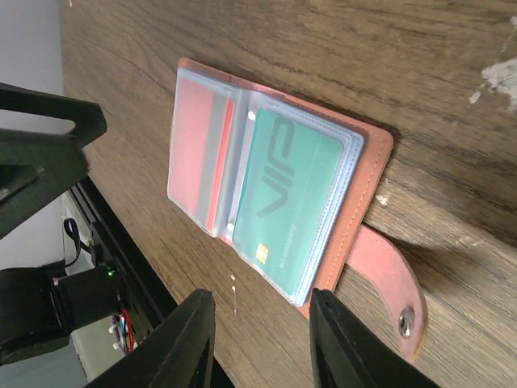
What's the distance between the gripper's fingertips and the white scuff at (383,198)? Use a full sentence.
Right now, the white scuff at (383,198) is 7.0 centimeters from the gripper tips.
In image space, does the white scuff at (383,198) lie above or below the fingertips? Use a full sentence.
In the frame, the white scuff at (383,198) is above the fingertips.
